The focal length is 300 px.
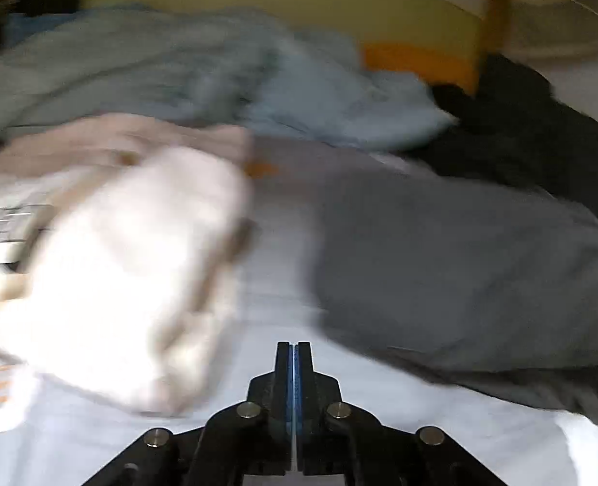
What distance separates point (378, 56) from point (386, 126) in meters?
0.437

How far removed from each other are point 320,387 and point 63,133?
0.565 metres

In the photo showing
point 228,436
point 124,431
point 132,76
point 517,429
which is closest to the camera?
point 228,436

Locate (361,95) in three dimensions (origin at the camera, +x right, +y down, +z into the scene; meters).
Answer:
(0.141, -0.336, 0.604)

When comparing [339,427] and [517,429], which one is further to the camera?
[517,429]

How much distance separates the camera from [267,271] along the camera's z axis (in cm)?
24.7

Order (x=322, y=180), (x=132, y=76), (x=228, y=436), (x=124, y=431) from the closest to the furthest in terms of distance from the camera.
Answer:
1. (x=228, y=436)
2. (x=124, y=431)
3. (x=322, y=180)
4. (x=132, y=76)

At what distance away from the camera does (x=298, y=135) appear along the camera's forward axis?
0.598 m

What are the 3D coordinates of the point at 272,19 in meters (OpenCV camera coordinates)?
(-0.068, -0.612, 0.639)

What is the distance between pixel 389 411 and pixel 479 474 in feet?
0.403

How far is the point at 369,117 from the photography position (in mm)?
579

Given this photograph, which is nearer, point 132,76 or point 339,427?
point 339,427

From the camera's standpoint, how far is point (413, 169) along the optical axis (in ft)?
1.825

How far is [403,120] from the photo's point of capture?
559 mm

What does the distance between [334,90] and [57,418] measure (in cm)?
67.5

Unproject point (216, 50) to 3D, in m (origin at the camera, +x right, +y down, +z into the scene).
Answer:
(-0.184, -0.452, 0.566)

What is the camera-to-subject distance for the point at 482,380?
159mm

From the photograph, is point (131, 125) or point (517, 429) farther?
point (131, 125)

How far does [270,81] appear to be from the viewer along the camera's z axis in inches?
23.16

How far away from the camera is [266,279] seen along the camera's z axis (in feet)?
0.786

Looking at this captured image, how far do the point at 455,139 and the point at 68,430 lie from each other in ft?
2.149

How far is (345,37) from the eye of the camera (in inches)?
28.42

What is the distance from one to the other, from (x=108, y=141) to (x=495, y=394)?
574 millimetres
